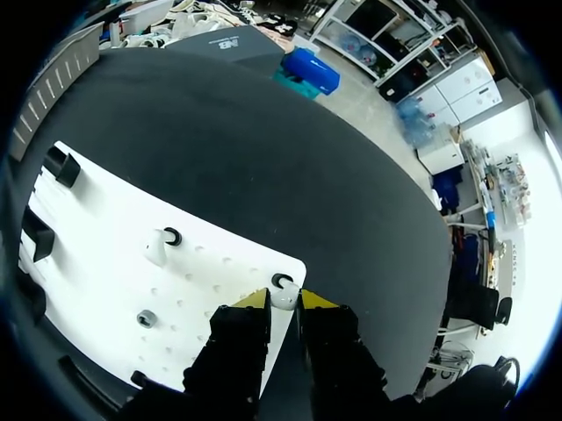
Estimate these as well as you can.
Of the spot at [256, 74] and the spot at [217, 249], the shallower in depth is the spot at [217, 249].
Of the spot at [181, 186] and the spot at [387, 184], the shallower in depth is the spot at [181, 186].
Of the spot at [411, 330] and the spot at [388, 106], the shallower in depth is the spot at [411, 330].
The depth at the spot at [211, 291] is 11.0 cm.
The distance separating the spot at [387, 184] and the spot at [217, 249] is roughly 22.3 cm.
